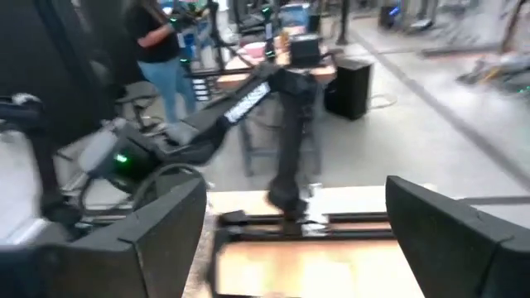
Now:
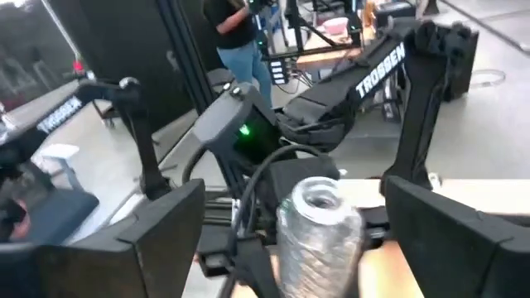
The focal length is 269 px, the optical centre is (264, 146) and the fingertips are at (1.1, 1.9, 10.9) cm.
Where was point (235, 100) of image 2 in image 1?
[112, 135]
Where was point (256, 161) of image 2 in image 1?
[137, 180]
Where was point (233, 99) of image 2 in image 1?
[111, 134]
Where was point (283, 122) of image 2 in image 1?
[160, 147]
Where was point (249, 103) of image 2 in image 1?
[123, 137]
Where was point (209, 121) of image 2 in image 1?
[89, 153]
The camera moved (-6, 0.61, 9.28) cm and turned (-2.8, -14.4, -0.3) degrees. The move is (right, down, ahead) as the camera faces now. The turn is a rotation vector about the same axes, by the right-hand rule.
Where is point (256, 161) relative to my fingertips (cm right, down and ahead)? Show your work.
Match in image 1: (137, 180)
Lens distortion: small
With the camera's turn undone = (137, 180) rotated by (2.8, 14.4, 0.3) degrees = (213, 164)
Parallax in x = 213 - 256 = -43 px
Pixels from centre = 213 - 264 = -51 px
Depth = (focal length * move right - pixels from centre * move ahead) / parallax = (269 * (-6) - (-51) * 9.28) / (-43) = (-1614 - (-473.28)) / (-43) = -1140.72 / (-43) = 26.5 cm
Right of the camera = (x - centre x) * depth / focal length = (256 - 264) * 26.5 / 269 = -0.8 cm
Down from the camera = (y - centre y) * depth / focal length = (161 - 146) * 26.5 / 269 = 1.5 cm
Offset = (right, down, depth) - fingertips = (-0.8, 1.5, 26.5) - (1.1, 1.9, 10.9) = (-1.9, -0.4, 15.6) cm
Would closing now pinch that exact spot? no
